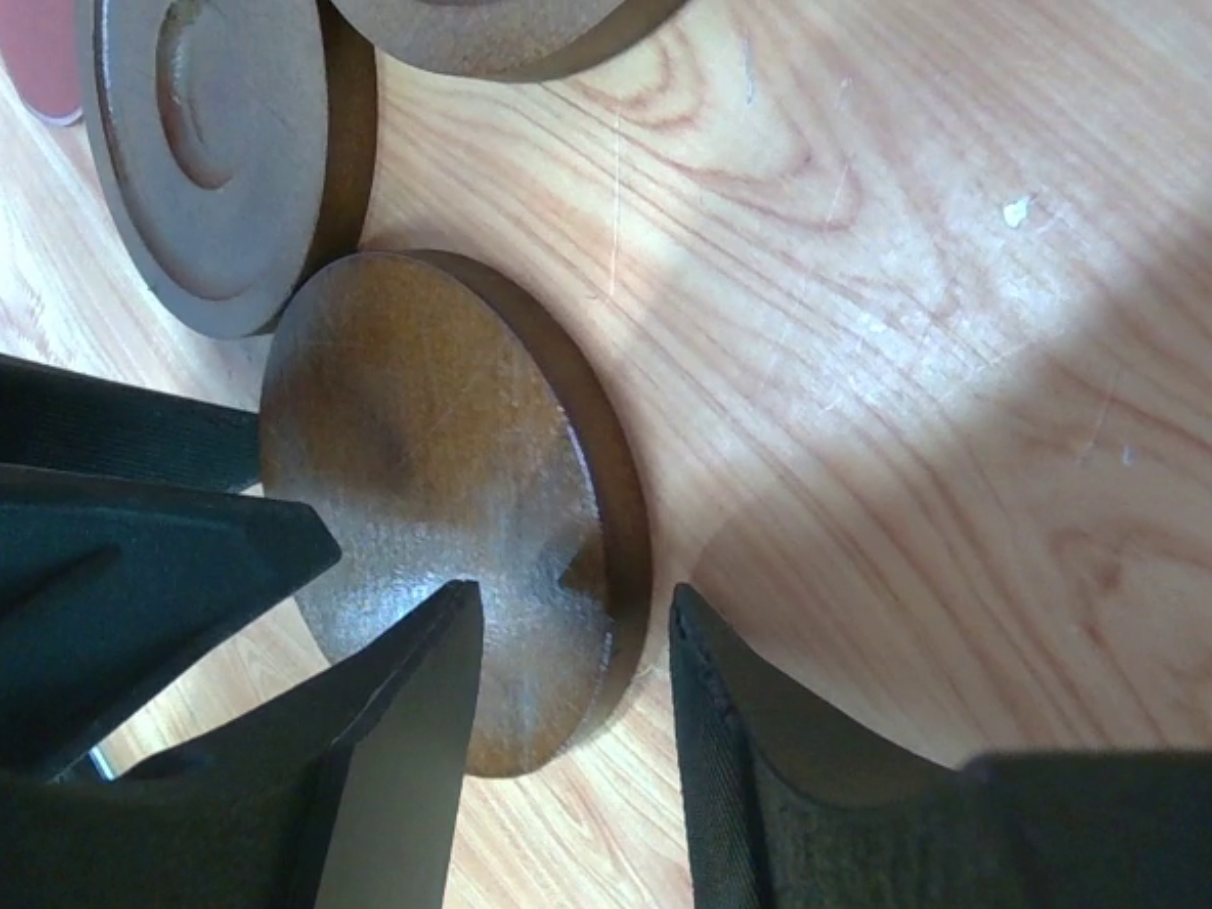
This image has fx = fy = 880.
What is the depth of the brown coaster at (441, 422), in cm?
16.6
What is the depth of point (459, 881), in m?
0.22
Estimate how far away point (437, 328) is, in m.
0.16
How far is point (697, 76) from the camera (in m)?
0.13
